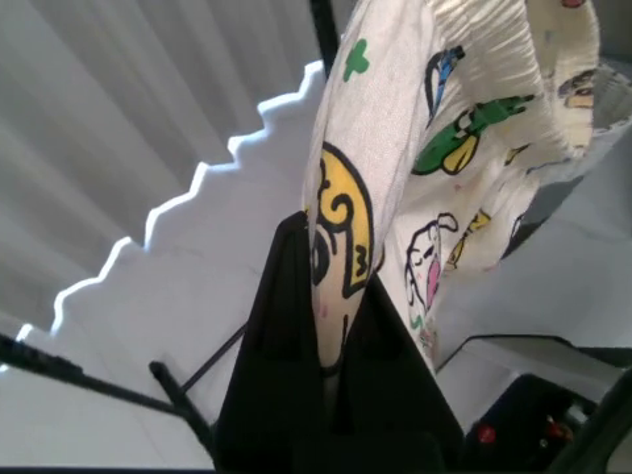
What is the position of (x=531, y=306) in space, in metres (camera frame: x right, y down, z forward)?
(0.514, 0.167, 1.078)

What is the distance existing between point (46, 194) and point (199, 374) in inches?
25.08

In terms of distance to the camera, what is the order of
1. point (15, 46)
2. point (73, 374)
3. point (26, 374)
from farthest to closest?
point (26, 374) → point (15, 46) → point (73, 374)

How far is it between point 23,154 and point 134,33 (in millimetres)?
406

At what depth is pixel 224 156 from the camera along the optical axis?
4.751ft

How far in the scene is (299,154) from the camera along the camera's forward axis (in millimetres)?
1484

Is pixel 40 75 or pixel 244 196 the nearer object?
pixel 40 75

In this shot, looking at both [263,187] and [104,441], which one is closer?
[104,441]

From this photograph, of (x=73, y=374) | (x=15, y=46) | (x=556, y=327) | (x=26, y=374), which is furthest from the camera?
(x=26, y=374)

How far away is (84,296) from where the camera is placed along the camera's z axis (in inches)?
52.78

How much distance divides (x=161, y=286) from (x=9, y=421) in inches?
23.03

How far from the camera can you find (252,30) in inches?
49.95

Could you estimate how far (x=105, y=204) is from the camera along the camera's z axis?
3.979 ft

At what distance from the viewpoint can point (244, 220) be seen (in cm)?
138.7

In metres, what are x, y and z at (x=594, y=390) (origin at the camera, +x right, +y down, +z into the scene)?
(0.456, 0.253, 0.746)

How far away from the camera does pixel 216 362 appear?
1.160 m

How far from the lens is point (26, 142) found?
0.970 m

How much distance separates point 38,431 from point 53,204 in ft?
2.137

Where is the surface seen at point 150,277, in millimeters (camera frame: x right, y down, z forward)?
(-534, 130, 1341)

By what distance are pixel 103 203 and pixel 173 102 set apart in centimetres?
36.1

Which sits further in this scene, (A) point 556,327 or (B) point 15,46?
(A) point 556,327

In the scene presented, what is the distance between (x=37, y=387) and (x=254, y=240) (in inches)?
31.38

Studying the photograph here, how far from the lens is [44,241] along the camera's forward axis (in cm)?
113.5
